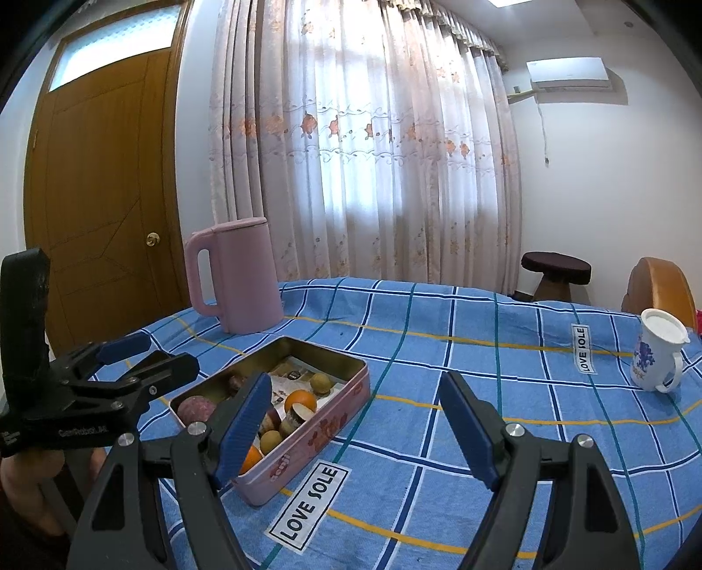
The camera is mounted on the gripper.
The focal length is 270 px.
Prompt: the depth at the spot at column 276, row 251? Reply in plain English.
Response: The range from the camera to the spot at column 276, row 251 is 113 centimetres.

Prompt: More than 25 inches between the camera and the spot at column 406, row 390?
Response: no

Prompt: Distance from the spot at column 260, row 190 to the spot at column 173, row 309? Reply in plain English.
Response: From the spot at column 173, row 309 to the spot at column 260, row 190 it is 65 centimetres.

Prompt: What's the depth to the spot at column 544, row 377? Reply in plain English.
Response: Along the camera's viewing axis, the spot at column 544, row 377 is 29 centimetres out.

